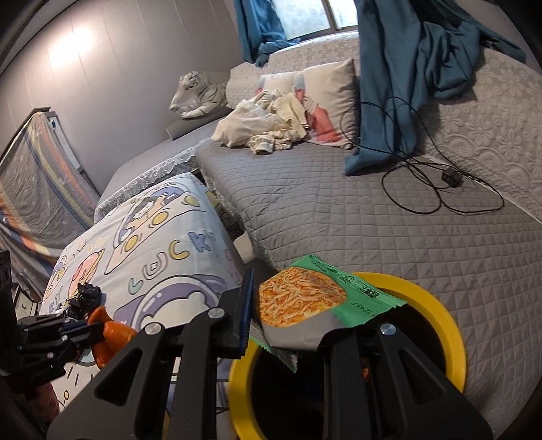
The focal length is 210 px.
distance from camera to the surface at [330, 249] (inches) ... 16.0
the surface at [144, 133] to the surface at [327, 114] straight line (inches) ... 80.2
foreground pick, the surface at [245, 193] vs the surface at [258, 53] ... surface at [245, 193]
